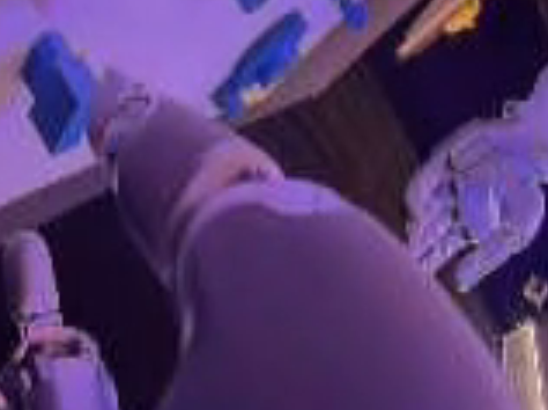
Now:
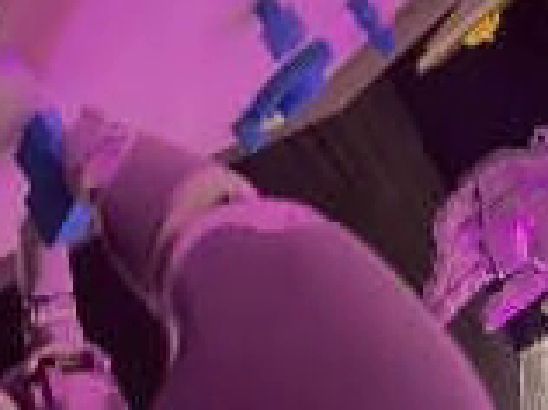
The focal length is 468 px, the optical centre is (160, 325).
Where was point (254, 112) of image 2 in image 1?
[233, 81]
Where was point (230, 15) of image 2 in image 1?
out of view
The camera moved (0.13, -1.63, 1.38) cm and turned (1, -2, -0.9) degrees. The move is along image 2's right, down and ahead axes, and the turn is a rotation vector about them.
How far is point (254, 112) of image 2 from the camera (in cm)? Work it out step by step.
Match in image 1: (233, 81)
Lens distortion: too large to triangulate
Depth ≈ 28.8 cm
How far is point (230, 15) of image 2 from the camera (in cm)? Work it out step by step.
Match in image 1: out of view, so can't triangulate
Depth ≈ 12.4 cm
